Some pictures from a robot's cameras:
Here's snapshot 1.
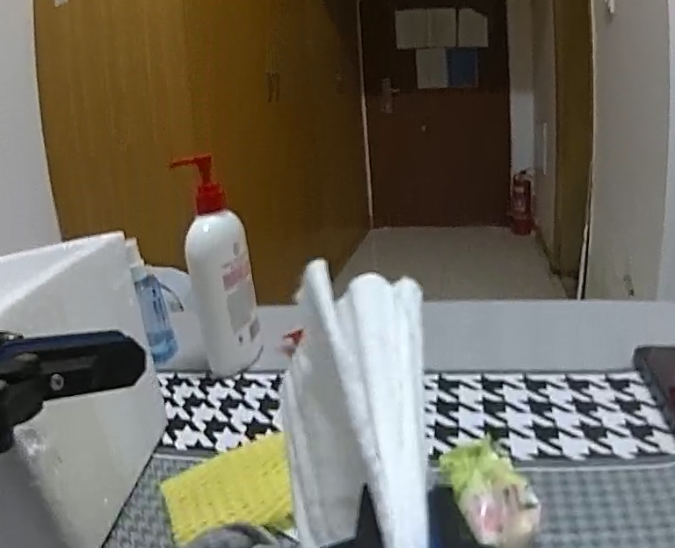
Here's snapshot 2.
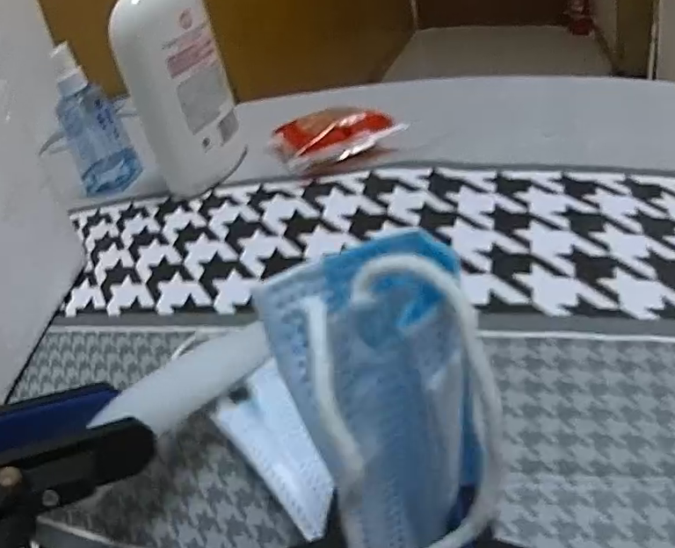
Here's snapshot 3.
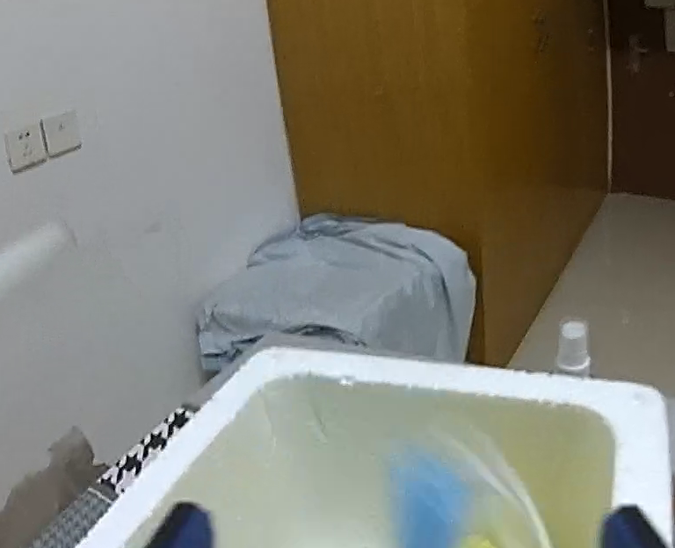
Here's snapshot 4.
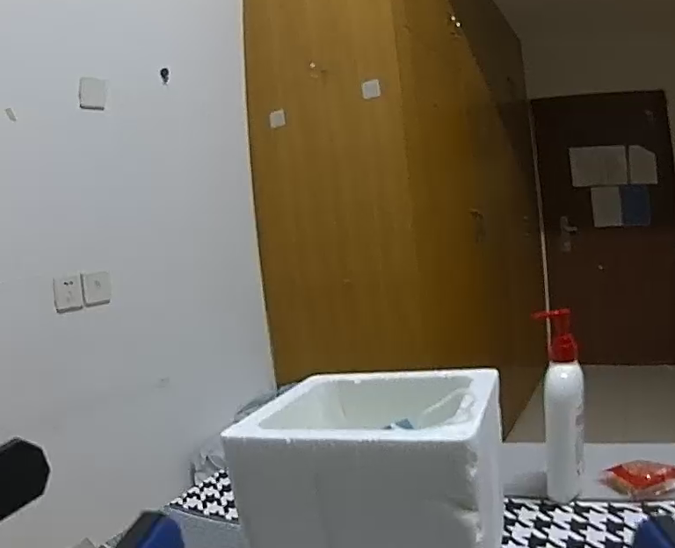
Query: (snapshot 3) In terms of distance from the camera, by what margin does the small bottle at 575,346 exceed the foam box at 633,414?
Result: 12.4 cm.
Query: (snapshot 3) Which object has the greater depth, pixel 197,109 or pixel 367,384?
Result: Pixel 197,109.
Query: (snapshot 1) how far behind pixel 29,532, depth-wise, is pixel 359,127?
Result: 353.0 cm.
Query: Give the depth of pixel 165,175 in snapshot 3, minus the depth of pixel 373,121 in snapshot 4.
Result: -40.6 cm.
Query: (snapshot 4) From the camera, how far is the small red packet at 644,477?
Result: 46.0 cm.
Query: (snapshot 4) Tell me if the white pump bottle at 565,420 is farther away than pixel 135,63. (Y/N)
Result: N.
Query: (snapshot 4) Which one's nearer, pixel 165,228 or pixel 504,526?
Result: Pixel 504,526.
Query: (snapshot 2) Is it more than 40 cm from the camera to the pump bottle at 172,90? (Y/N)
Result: N.
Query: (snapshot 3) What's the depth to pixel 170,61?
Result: 121.7 cm.
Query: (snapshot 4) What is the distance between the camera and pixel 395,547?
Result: 31.8 cm.
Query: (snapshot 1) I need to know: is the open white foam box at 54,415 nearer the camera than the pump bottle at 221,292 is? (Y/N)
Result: Y.
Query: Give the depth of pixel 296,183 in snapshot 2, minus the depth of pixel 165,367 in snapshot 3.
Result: -98.2 cm.
